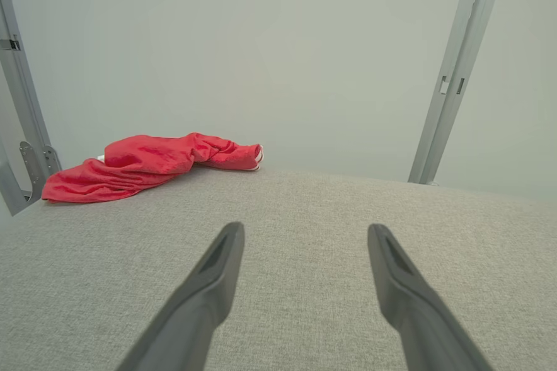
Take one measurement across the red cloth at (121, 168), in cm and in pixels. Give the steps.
True span ~ 25.7 cm
Edge pixels: (45, 185), (236, 143)
Span in pixels = sqrt((236 - 45)**2 + (185 - 143)**2) = 196 px
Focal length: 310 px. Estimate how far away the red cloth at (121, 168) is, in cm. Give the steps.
Depth = focal length * true span / span in pixels = 310 * 25.7 / 196 = 40.6 cm
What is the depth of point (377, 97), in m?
0.70
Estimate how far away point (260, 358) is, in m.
0.21
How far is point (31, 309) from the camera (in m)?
0.23
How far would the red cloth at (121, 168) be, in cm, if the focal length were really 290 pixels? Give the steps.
Depth = focal length * true span / span in pixels = 290 * 25.7 / 196 = 38.0 cm
